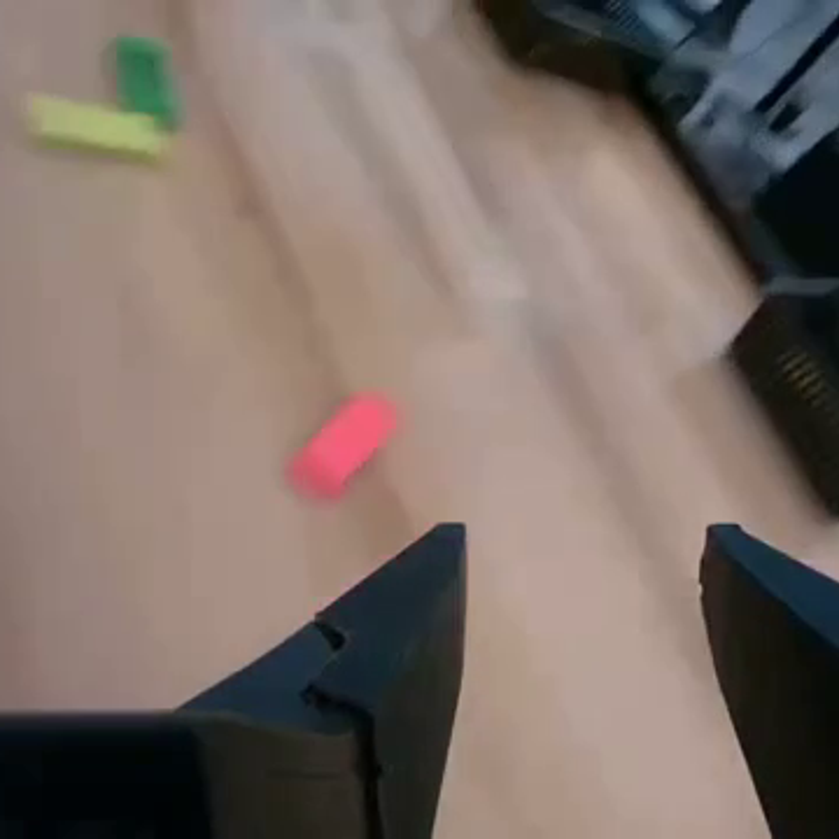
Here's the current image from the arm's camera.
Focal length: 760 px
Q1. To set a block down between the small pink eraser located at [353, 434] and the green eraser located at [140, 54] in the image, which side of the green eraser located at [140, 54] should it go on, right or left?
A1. right

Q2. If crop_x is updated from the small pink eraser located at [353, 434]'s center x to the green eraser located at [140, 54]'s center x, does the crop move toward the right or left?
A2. left

